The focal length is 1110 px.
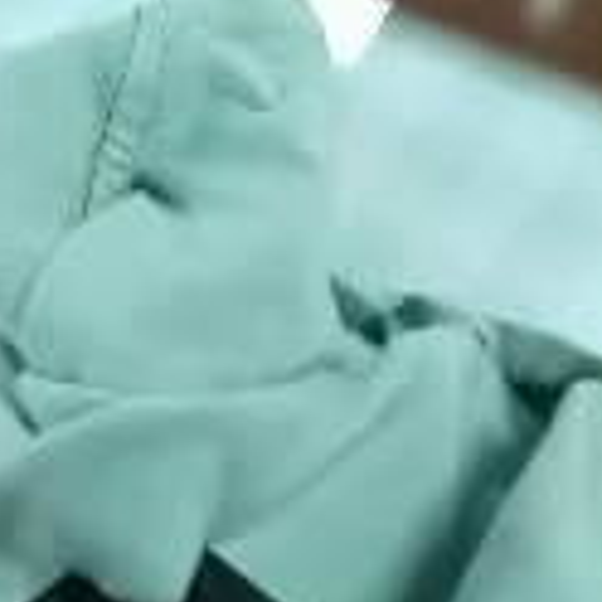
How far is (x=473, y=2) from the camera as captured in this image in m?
0.640

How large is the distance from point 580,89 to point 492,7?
0.071m

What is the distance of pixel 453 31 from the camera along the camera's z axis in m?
0.634

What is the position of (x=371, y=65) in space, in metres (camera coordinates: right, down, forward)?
(0.037, -0.129, 0.630)

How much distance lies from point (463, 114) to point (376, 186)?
0.061m

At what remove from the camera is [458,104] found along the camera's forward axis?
61.3 centimetres

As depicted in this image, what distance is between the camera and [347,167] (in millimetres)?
605

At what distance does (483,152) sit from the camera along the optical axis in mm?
599

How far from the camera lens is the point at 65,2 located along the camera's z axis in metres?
0.678

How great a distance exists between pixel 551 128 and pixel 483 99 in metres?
0.038

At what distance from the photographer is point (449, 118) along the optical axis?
61.0 centimetres

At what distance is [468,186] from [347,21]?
0.409 feet

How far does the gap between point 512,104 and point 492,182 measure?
4.8 cm

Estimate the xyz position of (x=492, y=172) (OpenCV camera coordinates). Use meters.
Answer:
(0.096, -0.065, 0.593)

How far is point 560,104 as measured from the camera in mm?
606

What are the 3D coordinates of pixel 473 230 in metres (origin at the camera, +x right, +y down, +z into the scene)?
(0.085, -0.035, 0.580)

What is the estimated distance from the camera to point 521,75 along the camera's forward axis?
2.023 ft
